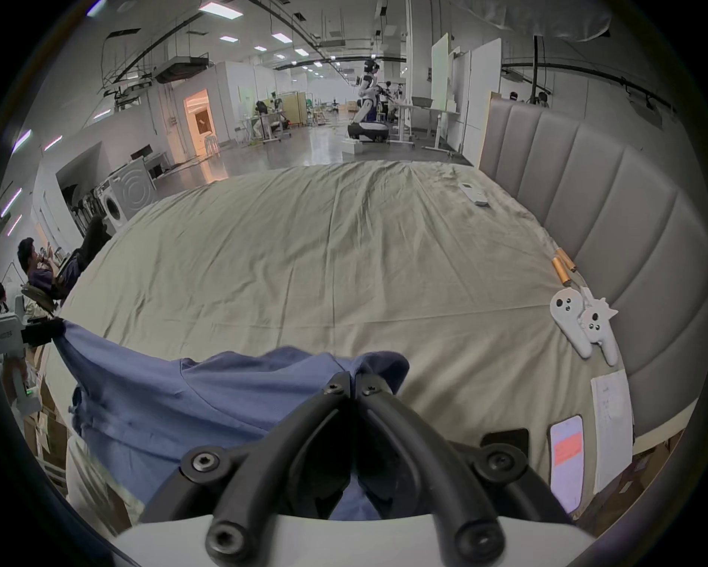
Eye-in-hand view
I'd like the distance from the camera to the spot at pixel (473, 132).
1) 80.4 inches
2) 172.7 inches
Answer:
1
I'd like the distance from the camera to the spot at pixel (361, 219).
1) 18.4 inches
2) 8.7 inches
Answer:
1
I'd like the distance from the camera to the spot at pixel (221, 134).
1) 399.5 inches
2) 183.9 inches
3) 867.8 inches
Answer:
2
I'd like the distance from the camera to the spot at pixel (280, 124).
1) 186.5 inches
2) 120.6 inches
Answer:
1
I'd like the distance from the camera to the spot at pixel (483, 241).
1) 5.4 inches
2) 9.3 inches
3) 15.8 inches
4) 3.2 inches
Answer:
3
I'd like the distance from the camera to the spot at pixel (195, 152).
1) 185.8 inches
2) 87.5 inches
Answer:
1
